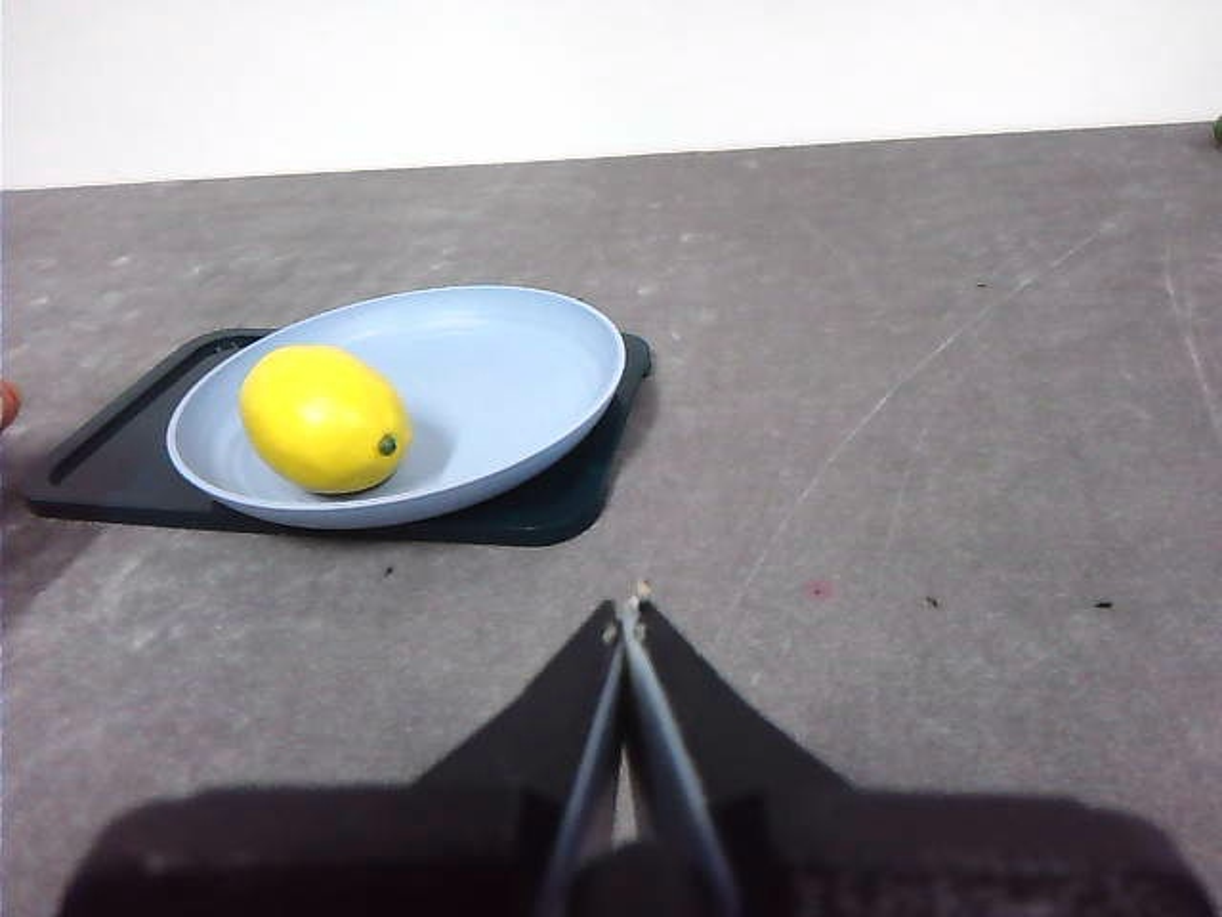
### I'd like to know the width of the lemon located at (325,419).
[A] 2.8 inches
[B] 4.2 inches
A

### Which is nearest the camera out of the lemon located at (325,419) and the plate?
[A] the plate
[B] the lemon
B

